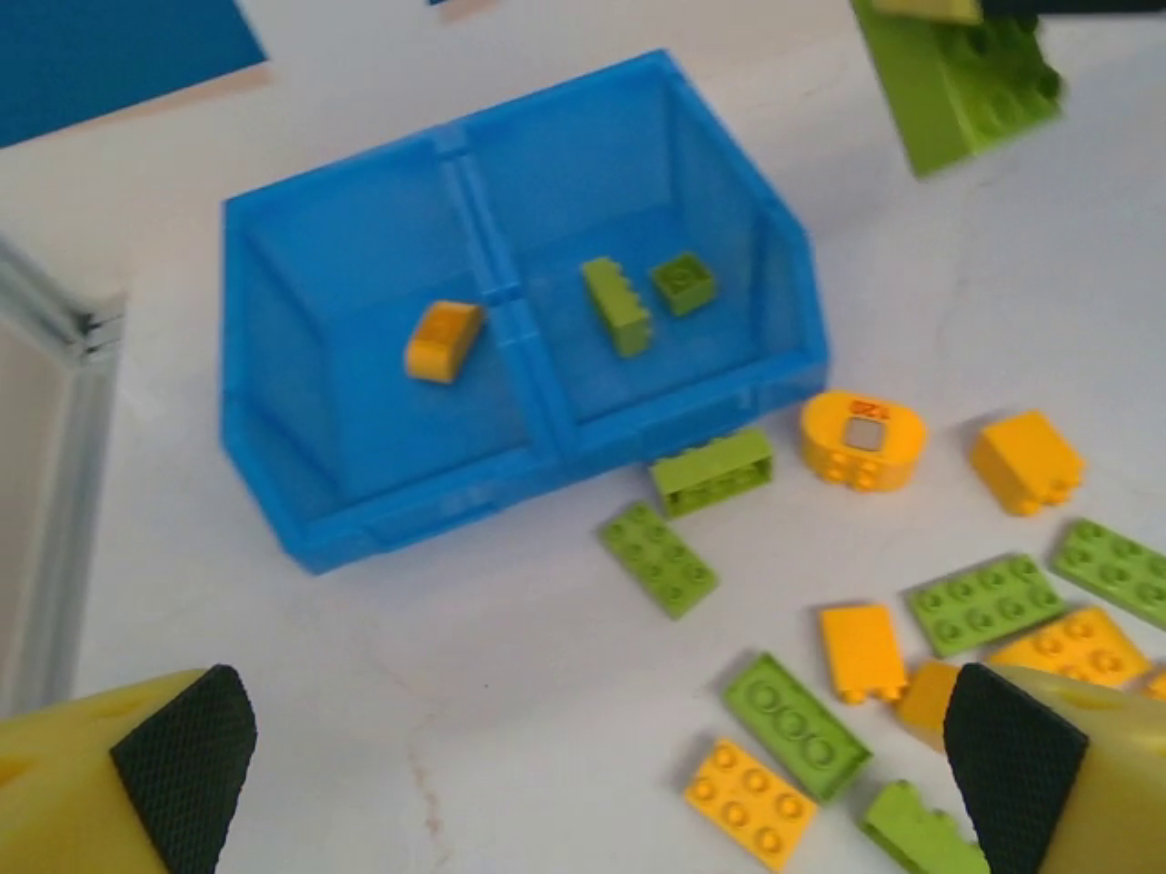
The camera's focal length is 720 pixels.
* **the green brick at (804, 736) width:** 0.033 m
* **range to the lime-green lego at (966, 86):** 0.172 m
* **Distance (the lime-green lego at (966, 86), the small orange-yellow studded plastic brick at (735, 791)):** 0.276 m
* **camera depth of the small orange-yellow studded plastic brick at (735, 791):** 0.309 m
